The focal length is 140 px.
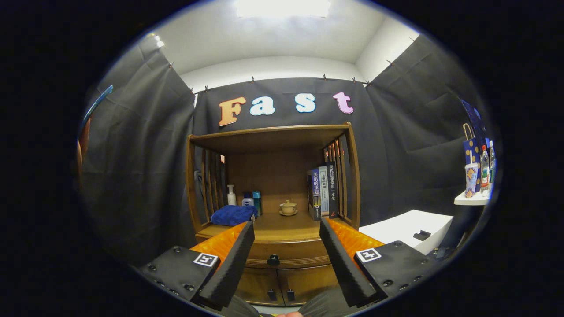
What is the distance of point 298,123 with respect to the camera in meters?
1.64

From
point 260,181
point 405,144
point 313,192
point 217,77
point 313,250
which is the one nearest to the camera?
point 313,250

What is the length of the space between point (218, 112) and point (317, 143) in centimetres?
157.7

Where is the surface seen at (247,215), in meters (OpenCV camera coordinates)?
(-0.169, 0.261, 0.585)

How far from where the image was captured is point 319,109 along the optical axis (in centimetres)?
166.3

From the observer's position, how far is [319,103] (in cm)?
167.6

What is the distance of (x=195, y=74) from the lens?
174.1cm

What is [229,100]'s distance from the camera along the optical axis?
1.70 metres

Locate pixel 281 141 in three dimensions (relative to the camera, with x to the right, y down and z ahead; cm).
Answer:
(-1.8, -11.7, 65.5)

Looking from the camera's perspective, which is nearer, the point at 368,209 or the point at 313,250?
the point at 313,250

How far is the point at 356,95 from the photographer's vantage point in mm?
1670

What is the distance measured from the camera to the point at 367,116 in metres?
1.62

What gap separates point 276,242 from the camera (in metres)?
0.41

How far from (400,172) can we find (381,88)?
1.38 meters

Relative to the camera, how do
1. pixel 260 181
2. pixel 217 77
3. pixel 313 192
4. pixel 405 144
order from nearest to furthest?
pixel 313 192, pixel 260 181, pixel 405 144, pixel 217 77

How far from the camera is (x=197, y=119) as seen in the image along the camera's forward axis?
59.79 inches

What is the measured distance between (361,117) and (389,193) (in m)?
1.19

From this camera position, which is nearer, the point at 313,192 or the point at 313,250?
the point at 313,250

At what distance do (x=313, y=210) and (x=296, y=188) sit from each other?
25.1 cm

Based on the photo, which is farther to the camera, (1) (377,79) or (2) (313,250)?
(1) (377,79)

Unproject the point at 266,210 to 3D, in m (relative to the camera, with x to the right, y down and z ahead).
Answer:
(-0.114, 0.317, 0.823)

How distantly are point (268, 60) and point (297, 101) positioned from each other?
3.742 feet

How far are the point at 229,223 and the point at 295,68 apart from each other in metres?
2.39
